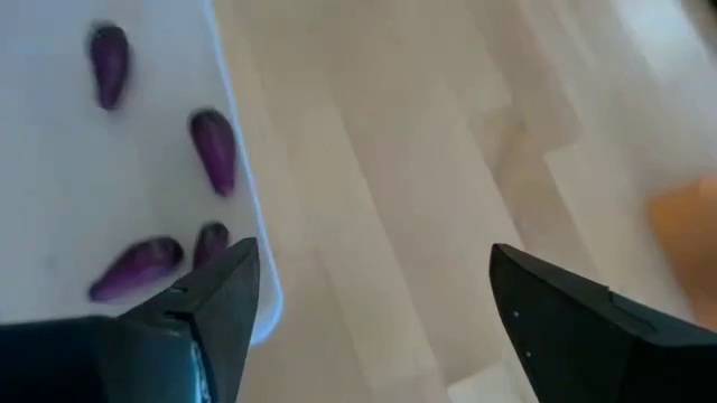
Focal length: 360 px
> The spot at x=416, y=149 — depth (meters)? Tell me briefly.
The camera sees the spot at x=416, y=149 at a depth of 0.282 meters.
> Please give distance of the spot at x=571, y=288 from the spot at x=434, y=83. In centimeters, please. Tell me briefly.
distance from the spot at x=571, y=288 to the spot at x=434, y=83 is roughly 25.6 centimeters
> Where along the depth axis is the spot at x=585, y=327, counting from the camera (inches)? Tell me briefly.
The spot at x=585, y=327 is at a depth of 2.6 inches.
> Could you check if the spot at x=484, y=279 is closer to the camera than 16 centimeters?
Nope
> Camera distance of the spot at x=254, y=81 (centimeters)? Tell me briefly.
The spot at x=254, y=81 has a depth from the camera of 28.3 centimeters.
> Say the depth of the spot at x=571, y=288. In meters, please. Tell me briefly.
The spot at x=571, y=288 appears at a camera distance of 0.072 meters.
